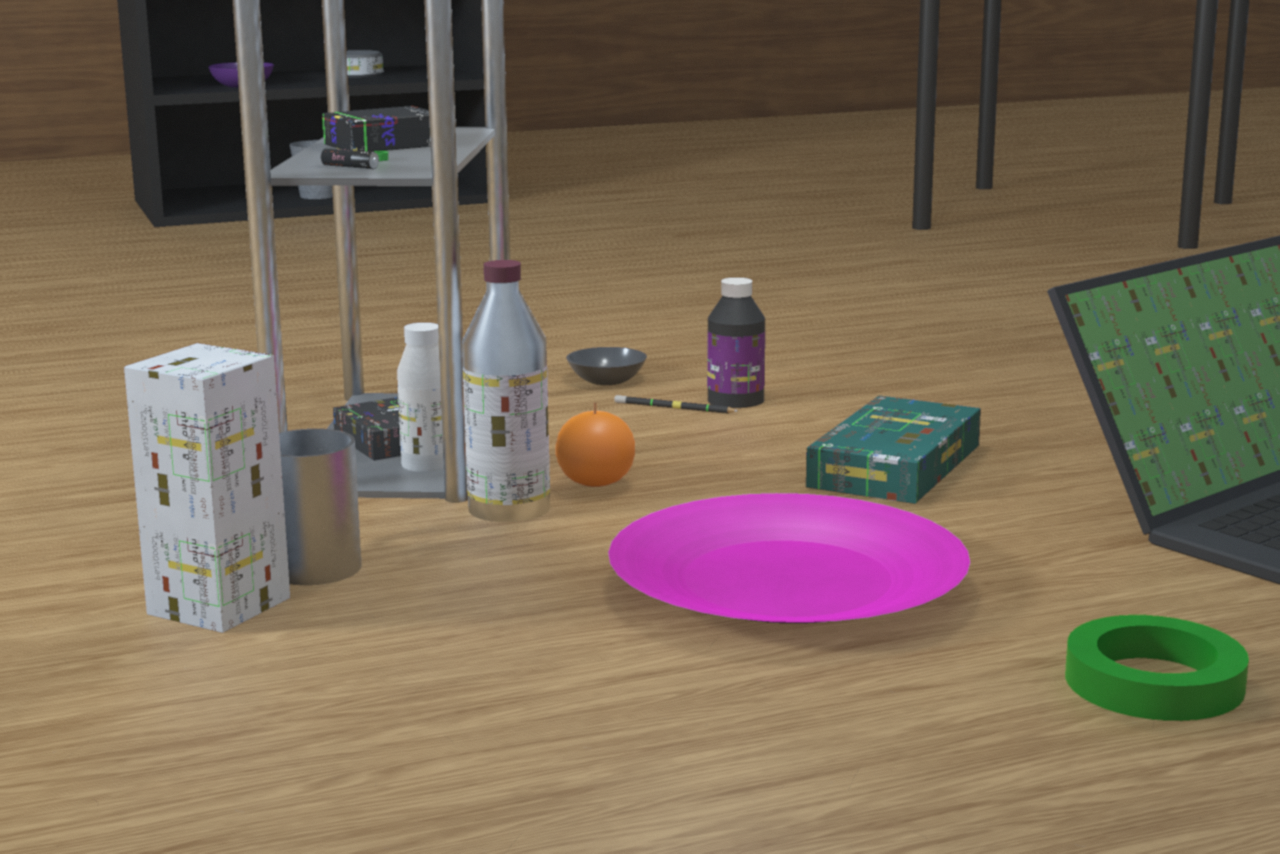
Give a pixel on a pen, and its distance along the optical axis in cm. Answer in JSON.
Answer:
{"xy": [674, 404], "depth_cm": 180.8}

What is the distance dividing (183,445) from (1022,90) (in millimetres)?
3200

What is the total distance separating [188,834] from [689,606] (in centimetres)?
39.3

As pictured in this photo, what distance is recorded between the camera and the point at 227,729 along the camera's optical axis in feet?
3.746

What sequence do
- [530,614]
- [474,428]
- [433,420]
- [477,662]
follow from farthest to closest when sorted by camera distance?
[433,420] > [474,428] > [530,614] > [477,662]

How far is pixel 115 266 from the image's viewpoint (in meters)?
2.486

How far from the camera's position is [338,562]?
4.511 ft

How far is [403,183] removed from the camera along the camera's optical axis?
1.481m

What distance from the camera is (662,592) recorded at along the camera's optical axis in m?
1.310

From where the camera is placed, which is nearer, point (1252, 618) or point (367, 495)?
point (1252, 618)

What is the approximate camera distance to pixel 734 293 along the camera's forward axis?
70.54 inches

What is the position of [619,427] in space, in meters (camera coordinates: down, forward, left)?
(0.000, 1.564, 0.017)

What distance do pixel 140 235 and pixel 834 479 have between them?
1483 millimetres

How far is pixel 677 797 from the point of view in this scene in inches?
41.50

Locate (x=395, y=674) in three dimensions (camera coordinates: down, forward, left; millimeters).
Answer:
(164, 1218, 162)

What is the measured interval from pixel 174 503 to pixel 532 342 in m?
0.329

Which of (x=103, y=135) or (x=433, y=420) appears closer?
(x=433, y=420)

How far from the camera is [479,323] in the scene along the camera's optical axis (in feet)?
4.822

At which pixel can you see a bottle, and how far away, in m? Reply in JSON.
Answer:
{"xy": [420, 399], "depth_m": 1.589}
